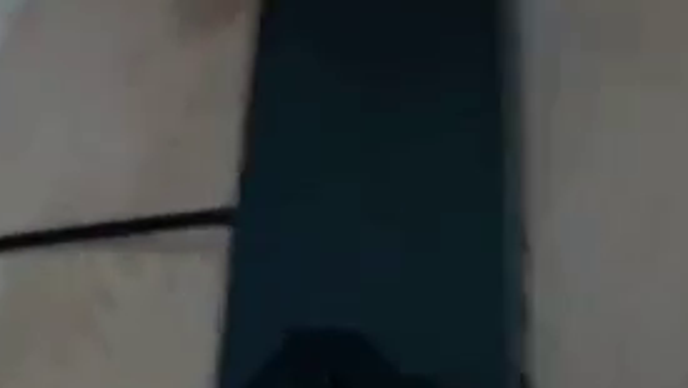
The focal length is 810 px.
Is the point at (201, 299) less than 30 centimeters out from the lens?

yes

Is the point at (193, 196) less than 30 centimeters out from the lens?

yes

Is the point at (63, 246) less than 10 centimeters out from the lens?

no

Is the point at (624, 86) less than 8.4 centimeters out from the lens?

no

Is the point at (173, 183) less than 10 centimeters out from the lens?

no

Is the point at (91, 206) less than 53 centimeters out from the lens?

yes

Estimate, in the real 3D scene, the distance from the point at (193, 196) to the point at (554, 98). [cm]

approx. 9.8 centimeters

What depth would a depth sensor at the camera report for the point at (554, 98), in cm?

approx. 21.0 centimeters

